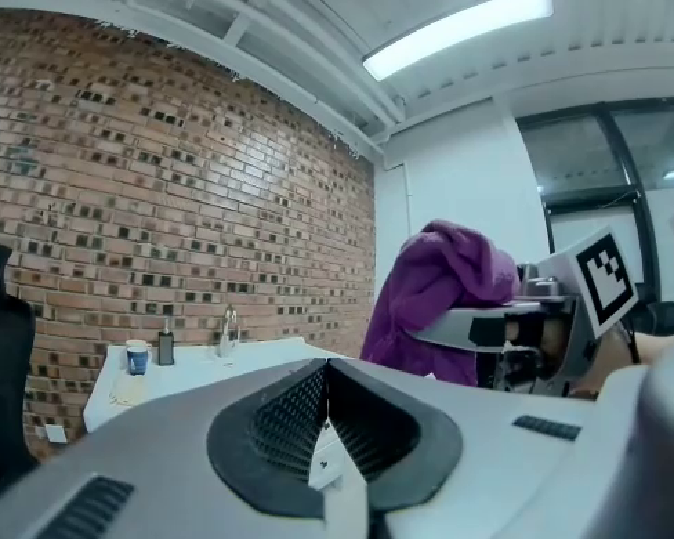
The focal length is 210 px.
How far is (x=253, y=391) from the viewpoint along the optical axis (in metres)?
0.072

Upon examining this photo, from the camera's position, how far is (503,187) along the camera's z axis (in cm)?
126.5

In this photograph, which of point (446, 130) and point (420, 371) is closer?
point (420, 371)

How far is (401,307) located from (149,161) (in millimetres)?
1160

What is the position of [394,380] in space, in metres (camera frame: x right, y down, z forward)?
(0.025, 0.049, 0.085)

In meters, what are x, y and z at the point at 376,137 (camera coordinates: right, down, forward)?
(0.398, -1.287, 1.815)

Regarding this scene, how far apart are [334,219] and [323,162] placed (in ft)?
1.502

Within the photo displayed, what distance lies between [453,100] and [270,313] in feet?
7.105

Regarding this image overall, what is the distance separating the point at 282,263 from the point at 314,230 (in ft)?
1.151

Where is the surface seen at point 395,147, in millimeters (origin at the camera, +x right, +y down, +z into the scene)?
(605, -1228, 1884)

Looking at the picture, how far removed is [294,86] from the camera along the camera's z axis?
1.141m

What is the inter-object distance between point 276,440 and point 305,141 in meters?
1.664

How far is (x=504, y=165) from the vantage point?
1250 mm

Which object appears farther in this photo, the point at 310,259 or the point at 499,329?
the point at 310,259

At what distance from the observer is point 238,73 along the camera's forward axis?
37.34 inches

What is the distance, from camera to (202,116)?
32.72 inches

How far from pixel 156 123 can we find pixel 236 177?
50.6 centimetres

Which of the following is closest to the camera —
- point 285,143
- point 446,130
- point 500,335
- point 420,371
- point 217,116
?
point 500,335

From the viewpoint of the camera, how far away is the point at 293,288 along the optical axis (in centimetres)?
127.1

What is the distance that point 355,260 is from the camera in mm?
1746

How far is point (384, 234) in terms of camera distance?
1.927m

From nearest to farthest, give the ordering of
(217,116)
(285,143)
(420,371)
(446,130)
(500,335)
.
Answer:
(500,335)
(420,371)
(217,116)
(285,143)
(446,130)

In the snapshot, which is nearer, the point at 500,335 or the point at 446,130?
the point at 500,335
